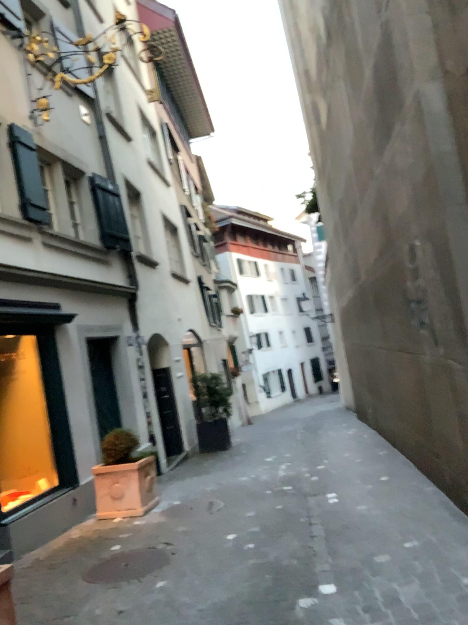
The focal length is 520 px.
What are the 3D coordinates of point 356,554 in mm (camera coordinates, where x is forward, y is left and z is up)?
(3500, -823, -1660)

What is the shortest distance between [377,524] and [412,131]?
2.86 metres

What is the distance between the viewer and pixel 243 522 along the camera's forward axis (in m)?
4.64

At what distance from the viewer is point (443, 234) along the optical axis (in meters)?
3.12

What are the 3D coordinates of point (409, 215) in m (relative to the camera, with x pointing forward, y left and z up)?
(3.81, -1.29, 0.66)

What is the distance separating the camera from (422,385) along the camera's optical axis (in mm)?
4531

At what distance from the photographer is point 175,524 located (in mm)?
4945

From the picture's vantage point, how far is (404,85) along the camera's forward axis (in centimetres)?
339

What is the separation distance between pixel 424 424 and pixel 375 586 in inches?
74.9

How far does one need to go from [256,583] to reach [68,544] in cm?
236

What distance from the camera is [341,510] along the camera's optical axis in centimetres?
453

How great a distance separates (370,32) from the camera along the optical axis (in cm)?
424

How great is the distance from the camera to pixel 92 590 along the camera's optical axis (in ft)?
11.8

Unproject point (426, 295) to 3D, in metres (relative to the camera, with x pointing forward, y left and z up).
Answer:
(3.79, -1.40, 0.07)

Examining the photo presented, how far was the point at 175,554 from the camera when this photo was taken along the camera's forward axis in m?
4.11
